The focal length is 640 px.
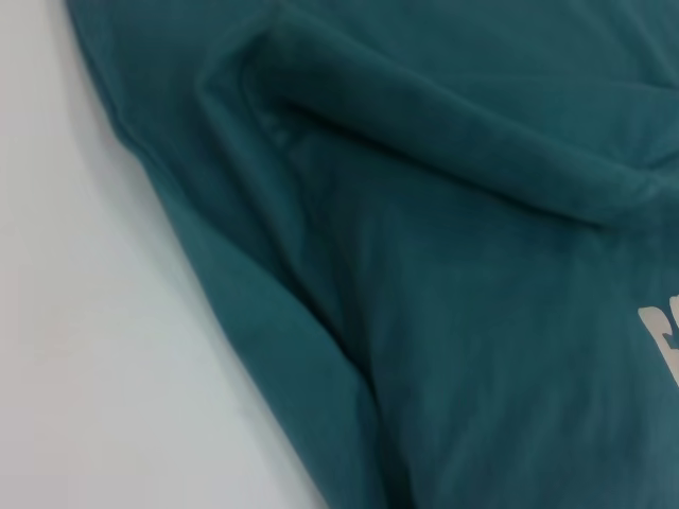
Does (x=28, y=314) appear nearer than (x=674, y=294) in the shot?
Yes

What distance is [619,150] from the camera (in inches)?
12.80

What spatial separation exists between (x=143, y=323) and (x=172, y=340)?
0.01 m

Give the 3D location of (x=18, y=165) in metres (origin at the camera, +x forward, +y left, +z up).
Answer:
(0.205, 0.099, 0.029)

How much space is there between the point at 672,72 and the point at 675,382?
0.20 m

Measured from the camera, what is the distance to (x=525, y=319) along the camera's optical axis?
0.26 metres

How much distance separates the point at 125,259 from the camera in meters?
0.21

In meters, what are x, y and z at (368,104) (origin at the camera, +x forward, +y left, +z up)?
(0.267, -0.015, 0.064)

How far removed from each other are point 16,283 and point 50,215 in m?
0.03

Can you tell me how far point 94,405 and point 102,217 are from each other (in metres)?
0.06

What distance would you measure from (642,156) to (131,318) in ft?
0.86

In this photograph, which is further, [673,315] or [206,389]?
[673,315]

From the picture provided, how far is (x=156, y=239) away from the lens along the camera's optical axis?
21.4 cm

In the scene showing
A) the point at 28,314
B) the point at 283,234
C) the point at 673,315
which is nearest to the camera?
the point at 28,314

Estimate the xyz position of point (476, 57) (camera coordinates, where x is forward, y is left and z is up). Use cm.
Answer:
(31.5, -7.0, 9.7)

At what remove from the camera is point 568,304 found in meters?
0.27

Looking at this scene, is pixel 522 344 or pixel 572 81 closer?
pixel 522 344

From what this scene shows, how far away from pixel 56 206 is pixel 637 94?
11.76 inches

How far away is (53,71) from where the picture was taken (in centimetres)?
22.6

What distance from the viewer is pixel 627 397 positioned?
0.845 ft

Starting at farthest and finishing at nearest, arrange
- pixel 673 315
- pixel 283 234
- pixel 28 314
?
pixel 673 315
pixel 283 234
pixel 28 314

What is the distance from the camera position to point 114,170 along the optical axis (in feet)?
0.72

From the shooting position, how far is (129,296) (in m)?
0.20
